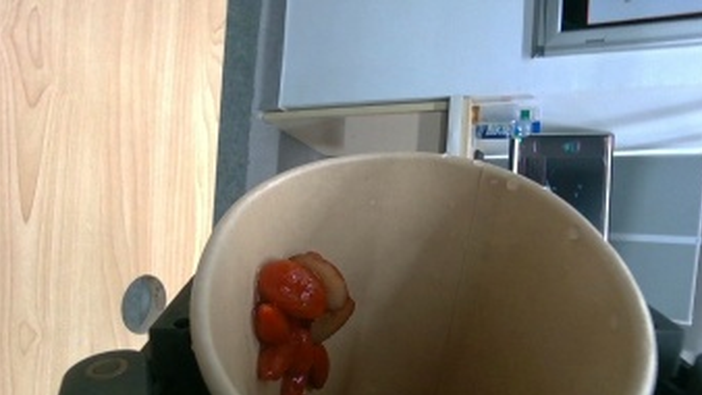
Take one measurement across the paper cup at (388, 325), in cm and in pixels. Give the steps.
Physical span: about 7.0 cm
Edge pixels: (194, 328), (651, 322)
Span in the image = sqrt((651 - 194)^2 + (328 - 322)^2) = 457 px
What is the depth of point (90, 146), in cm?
32.1
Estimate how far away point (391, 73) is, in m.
1.470
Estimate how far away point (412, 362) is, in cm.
14.5
